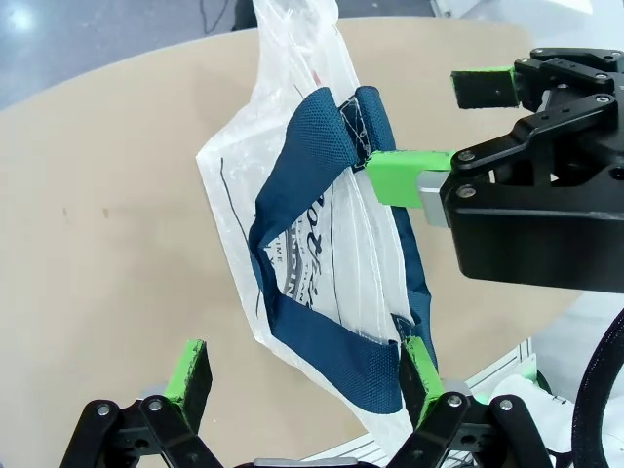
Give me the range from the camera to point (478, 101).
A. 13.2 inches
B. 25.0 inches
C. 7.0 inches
C
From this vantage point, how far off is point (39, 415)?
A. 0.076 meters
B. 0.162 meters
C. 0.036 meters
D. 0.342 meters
D
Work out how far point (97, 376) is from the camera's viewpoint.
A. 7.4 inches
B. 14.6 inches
B
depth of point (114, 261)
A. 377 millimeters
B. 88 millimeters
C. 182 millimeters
A
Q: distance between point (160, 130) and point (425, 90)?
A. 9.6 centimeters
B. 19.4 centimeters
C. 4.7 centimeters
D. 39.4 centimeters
D
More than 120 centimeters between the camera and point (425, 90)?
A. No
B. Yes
A
